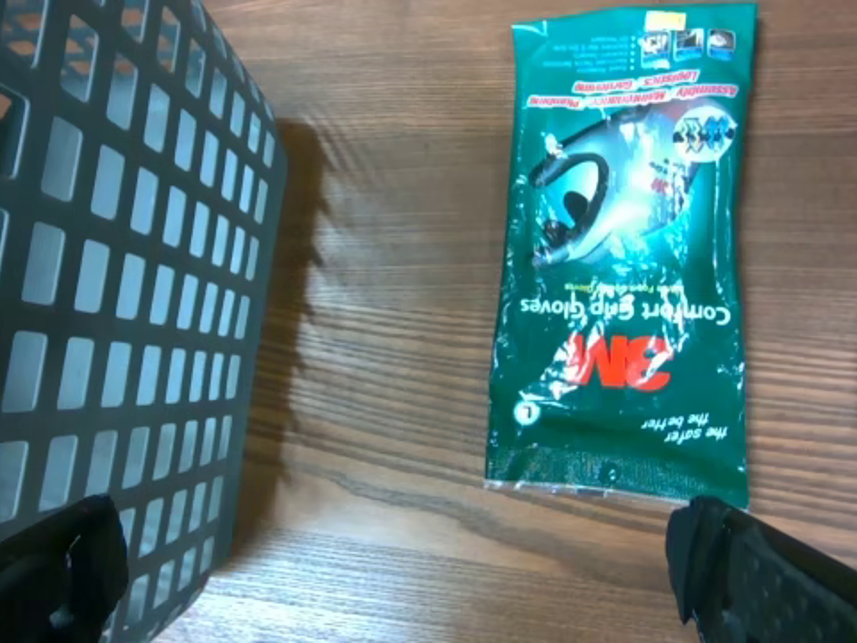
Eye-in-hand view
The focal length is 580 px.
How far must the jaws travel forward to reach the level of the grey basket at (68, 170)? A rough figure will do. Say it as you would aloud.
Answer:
Thirteen centimetres
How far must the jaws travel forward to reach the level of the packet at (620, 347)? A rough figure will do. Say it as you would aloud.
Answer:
Twenty-two centimetres
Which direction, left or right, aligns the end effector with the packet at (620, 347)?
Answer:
Right
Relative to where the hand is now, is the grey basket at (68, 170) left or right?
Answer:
Left
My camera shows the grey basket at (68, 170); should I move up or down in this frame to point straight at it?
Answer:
Up
